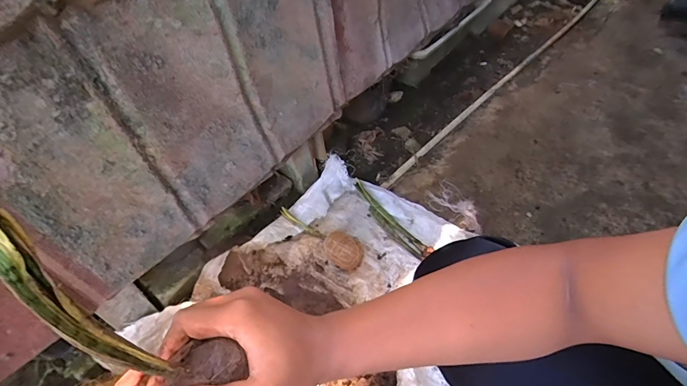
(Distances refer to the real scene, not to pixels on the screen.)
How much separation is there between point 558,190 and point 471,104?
0.41 metres

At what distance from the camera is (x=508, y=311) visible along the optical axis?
31.1 cm

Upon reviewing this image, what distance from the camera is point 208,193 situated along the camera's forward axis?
25.85 inches

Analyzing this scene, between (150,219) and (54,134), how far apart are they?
7.35 inches

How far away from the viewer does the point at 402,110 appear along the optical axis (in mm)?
1249

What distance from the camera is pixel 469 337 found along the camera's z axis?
0.32 metres

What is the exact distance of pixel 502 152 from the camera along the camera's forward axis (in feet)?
3.52

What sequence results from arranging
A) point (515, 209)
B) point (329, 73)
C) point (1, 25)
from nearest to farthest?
point (1, 25)
point (329, 73)
point (515, 209)

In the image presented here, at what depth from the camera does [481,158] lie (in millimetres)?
1072

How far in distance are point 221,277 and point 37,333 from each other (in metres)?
0.32

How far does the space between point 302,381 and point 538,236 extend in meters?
0.78

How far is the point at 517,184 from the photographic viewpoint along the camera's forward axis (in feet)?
3.26

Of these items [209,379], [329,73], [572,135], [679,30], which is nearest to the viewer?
[209,379]

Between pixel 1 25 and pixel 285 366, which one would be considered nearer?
pixel 285 366

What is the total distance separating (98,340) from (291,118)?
0.59 m

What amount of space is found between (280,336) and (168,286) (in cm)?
62.2

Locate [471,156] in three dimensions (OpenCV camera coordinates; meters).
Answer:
(0.383, -0.108, 1.084)

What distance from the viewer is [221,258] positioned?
79.7 cm

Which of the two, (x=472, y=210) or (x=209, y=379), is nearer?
(x=209, y=379)

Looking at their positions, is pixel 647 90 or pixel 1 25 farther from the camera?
pixel 647 90

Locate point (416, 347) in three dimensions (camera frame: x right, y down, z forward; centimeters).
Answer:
(6.4, 13.4, 31.7)

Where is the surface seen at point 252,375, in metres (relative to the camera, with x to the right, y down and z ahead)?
(-0.065, 0.132, 0.265)

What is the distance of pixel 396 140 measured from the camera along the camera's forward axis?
115.7 centimetres
